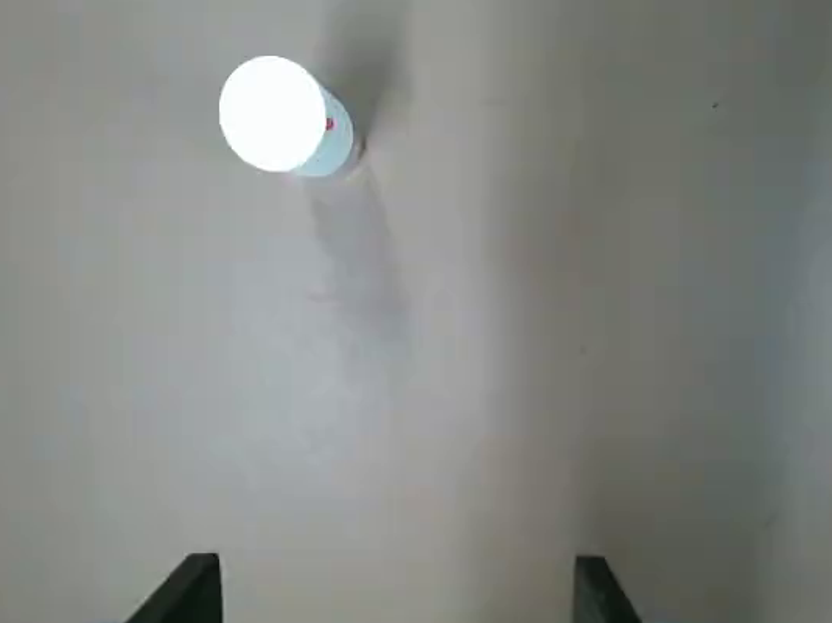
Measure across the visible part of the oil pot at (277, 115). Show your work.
Physical span ≈ 6.0 cm
Edges: (245, 162), (320, 84)
Apparent span = √((320 - 245)² + (162 - 84)²) = 108 px
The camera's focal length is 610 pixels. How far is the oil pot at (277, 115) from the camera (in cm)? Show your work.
Distance = focal length · physical span / apparent span = 610 · 6.0 / 108 = 33.9 cm
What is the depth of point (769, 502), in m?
0.590
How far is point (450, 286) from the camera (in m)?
0.533
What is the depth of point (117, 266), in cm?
52.7
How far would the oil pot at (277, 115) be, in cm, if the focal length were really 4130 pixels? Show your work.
Distance = focal length · physical span / apparent span = 4130 · 6.0 / 108 = 229.4 cm
